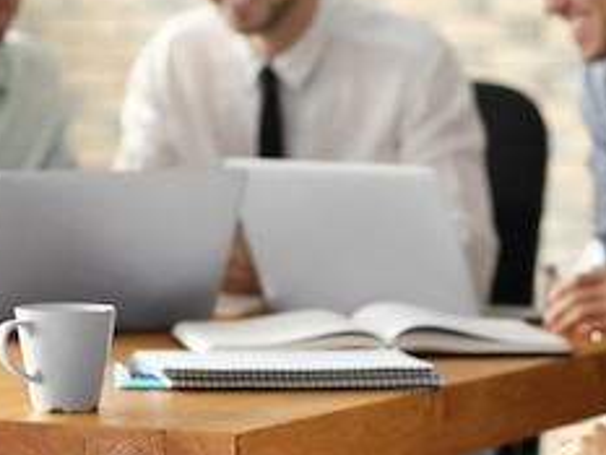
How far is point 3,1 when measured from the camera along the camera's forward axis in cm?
360

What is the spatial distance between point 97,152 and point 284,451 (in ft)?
13.1

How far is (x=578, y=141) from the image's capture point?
5.69 m

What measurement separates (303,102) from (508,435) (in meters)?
1.11

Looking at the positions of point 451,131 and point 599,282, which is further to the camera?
point 451,131

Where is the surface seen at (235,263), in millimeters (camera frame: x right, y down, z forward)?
(-83, 45, 3179)

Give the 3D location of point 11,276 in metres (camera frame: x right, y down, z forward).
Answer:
(-0.31, 0.05, 2.78)

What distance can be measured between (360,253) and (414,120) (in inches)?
25.2

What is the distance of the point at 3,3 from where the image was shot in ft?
11.8

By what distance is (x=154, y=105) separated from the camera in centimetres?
363

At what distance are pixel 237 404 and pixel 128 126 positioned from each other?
1389mm

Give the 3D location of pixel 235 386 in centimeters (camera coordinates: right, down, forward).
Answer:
(-6, 15, 244)

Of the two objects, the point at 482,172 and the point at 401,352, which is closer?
the point at 401,352

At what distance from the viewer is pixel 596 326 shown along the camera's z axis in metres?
2.96

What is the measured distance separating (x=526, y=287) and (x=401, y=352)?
1.12 metres

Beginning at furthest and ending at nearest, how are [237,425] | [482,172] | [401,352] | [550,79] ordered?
[550,79] > [482,172] > [401,352] > [237,425]

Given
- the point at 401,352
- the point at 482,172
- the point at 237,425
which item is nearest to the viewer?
the point at 237,425

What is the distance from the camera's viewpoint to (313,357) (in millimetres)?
2527

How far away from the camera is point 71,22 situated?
6.14 m

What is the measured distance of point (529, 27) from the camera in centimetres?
569

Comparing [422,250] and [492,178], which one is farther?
[492,178]

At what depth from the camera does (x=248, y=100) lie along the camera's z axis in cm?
363

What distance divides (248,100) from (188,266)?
75 cm
